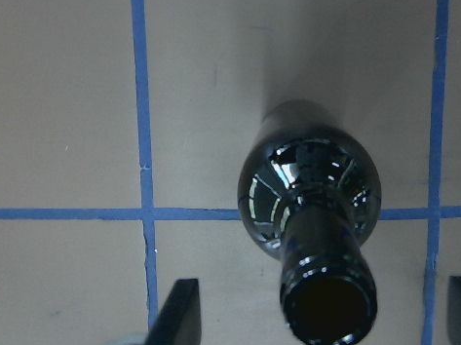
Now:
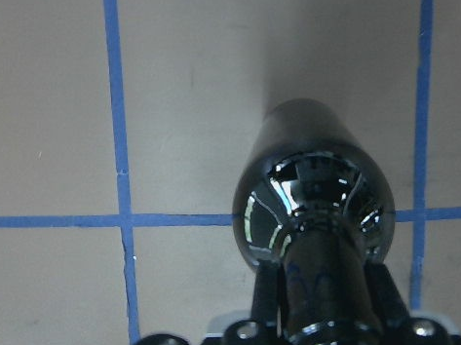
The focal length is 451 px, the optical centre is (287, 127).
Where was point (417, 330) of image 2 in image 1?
on the gripper
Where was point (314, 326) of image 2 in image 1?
moved
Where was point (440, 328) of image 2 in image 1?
on the gripper
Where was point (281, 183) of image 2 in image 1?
moved
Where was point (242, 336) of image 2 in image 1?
on the gripper
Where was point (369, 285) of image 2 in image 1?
on the gripper
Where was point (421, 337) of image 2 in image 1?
on the gripper
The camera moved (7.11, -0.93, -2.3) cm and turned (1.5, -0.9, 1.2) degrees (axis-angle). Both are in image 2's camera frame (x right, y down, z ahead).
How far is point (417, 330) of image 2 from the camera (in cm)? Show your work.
Same point in image 1: it moves with the camera, so can't triangulate
Depth ~ 11.2 cm
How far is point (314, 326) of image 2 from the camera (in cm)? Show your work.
Same point in image 1: it moved, so can't triangulate
Depth ~ 11.7 cm
